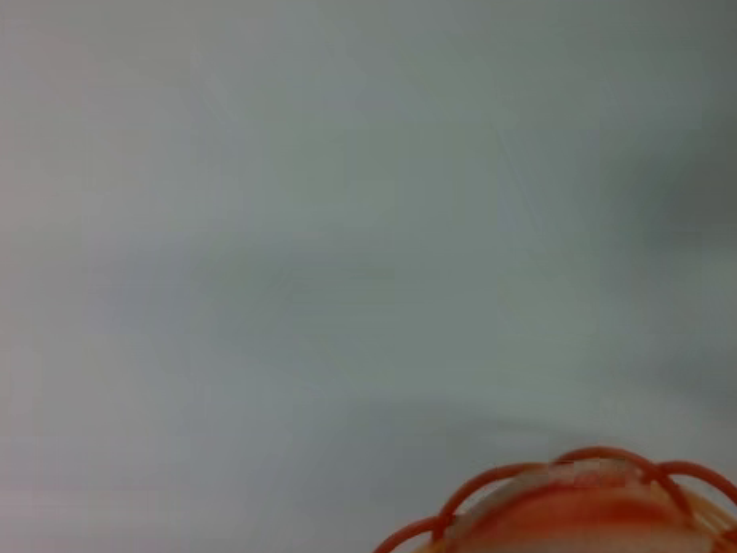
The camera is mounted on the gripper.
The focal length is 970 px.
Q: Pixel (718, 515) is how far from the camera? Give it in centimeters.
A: 30.3 centimeters
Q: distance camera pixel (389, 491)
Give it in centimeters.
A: 33.1 centimeters
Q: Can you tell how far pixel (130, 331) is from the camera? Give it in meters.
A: 0.391 meters
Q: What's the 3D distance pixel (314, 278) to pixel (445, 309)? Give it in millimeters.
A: 56 millimeters
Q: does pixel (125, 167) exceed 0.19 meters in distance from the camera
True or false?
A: True
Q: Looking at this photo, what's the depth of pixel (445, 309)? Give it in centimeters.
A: 36.7 centimeters
